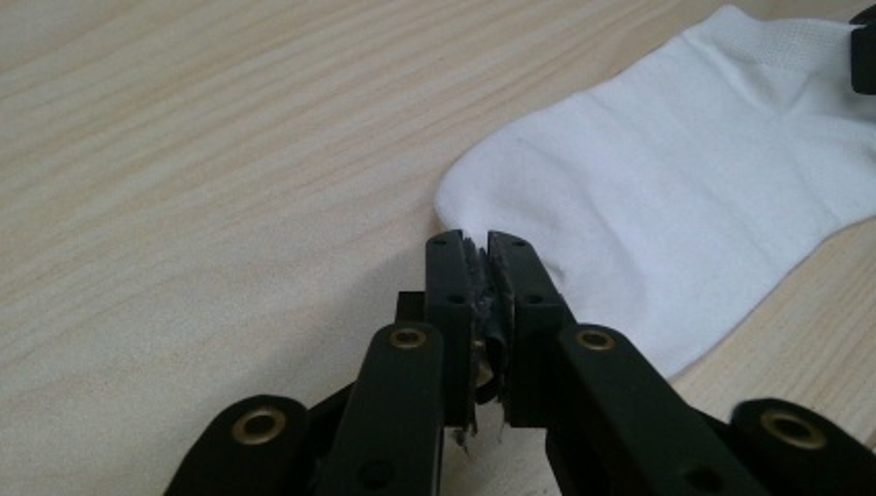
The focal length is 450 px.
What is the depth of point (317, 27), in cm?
14.6
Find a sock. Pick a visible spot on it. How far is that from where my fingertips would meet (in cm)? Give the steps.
Where the fingertips would meet: at (476, 278), depth: about 11.4 cm
Sock: at (676, 180), depth: about 14.1 cm
Forward = object depth - fingertip depth = 14.1 - 11.4 = 2.7 cm
Right of the fingertips: about 6.6 cm
Down from the fingertips: about -2.9 cm
Total distance = sqrt(forward^2 + right^2 + down^2) = sqrt(2.7^2 + 6.6^2 + (-2.9)^2) = 7.7 cm
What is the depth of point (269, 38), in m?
0.141
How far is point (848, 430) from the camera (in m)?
0.115
